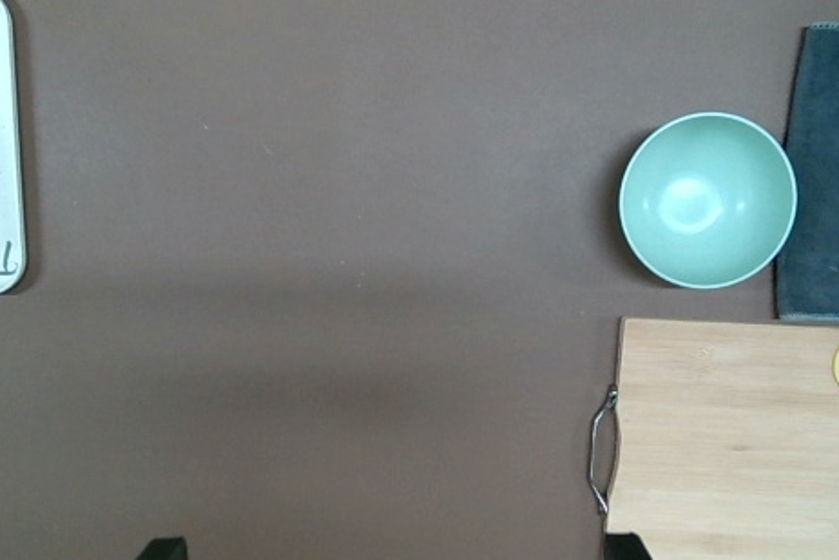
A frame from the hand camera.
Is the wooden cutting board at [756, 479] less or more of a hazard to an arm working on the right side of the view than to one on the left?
more
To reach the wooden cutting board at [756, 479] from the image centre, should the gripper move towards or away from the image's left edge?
away from
